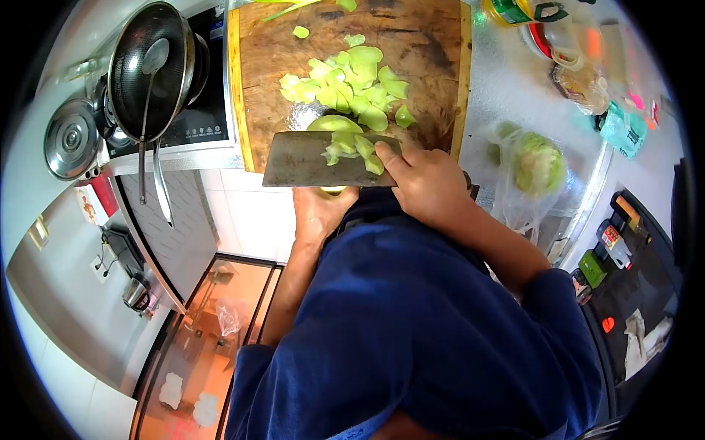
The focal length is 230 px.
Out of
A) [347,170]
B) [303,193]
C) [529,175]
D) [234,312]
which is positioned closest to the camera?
[347,170]

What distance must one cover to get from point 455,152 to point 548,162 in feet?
0.720

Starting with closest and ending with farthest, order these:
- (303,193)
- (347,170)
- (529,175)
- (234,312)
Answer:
(347,170)
(303,193)
(529,175)
(234,312)

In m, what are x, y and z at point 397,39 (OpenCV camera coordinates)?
(0.095, -0.325, 0.312)

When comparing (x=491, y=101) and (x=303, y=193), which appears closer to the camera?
(x=303, y=193)

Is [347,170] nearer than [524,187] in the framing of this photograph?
Yes

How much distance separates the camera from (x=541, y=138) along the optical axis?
0.336 meters

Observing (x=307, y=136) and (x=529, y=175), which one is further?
(x=529, y=175)

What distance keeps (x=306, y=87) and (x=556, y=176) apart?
0.541m

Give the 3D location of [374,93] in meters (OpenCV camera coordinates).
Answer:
(0.054, -0.228, 0.376)

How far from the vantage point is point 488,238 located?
256mm

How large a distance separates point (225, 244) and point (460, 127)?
1.942 metres

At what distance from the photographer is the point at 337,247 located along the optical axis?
0.323m

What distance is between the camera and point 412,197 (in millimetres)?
269

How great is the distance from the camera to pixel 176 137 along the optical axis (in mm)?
482

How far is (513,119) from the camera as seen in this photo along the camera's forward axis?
15.72 inches

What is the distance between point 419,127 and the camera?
413 mm

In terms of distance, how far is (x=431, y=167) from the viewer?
25.2cm

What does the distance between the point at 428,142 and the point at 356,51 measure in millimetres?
233

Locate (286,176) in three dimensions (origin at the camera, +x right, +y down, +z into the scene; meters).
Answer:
(-0.073, -0.047, 0.267)

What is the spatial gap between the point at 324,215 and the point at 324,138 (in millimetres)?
113

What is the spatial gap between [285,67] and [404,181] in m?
0.325

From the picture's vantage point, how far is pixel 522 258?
24.7 centimetres
